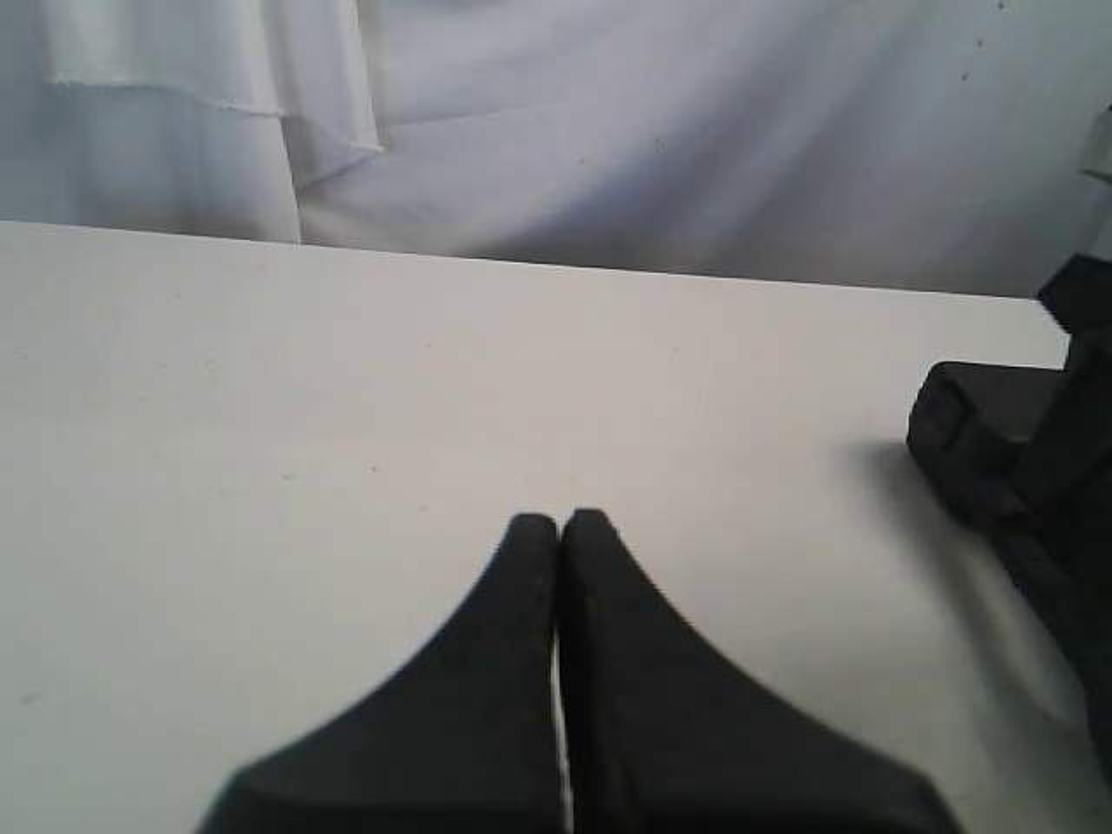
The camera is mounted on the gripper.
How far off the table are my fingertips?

Around 18.8 cm.

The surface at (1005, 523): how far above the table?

Around 3.4 cm.

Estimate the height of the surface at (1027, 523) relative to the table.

Around 3.6 cm.

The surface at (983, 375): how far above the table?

Around 5.8 cm.

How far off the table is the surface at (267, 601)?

Around 0.0 cm.

